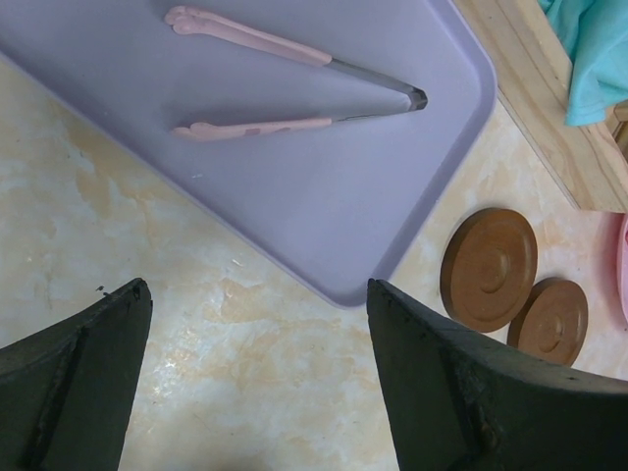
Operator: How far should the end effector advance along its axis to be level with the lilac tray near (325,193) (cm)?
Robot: 13 cm from the fingertips.
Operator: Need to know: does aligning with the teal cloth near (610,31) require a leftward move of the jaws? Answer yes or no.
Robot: No
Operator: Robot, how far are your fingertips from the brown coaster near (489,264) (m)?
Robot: About 0.29 m straight-line.
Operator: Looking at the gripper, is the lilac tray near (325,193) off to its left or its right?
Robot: Confirmed: right.
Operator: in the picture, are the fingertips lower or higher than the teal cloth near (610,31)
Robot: In the picture, the fingertips appear lower than the teal cloth near (610,31).
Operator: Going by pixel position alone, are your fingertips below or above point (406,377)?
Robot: In the frame, the fingertips are above point (406,377).
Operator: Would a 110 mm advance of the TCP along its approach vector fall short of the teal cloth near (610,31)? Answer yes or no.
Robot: Yes
